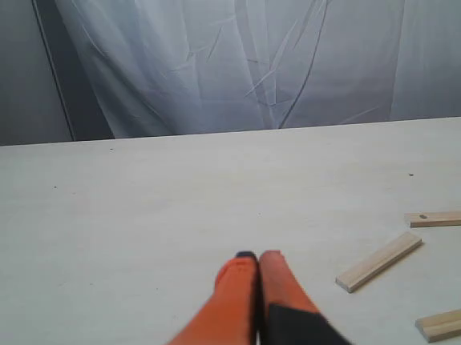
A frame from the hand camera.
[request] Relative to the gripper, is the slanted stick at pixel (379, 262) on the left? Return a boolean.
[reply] false
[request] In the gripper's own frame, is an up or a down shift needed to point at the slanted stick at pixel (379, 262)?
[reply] down
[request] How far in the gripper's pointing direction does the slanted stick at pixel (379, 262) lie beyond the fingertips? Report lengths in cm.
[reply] 23.1
